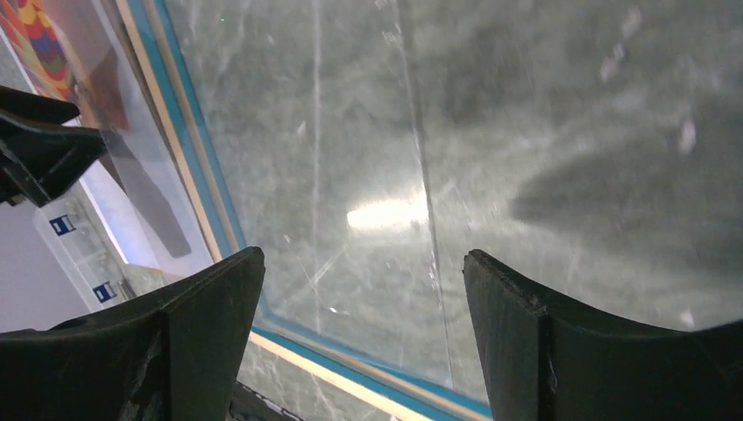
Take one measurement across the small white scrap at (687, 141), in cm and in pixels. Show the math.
Actual span ≈ 1.1 cm
Endpoints: (687, 119), (687, 154)
Apparent span = 154 - 119 = 35 px
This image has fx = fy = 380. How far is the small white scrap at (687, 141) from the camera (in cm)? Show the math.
Distance = focal length × actual span / apparent span = 380 × 1.1 / 35 = 11.9 cm
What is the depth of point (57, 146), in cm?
30.1
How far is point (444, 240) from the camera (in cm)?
18.9
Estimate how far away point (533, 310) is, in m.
0.085
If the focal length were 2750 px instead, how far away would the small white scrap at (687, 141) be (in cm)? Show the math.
Distance = focal length × actual span / apparent span = 2750 × 1.1 / 35 = 86.4 cm
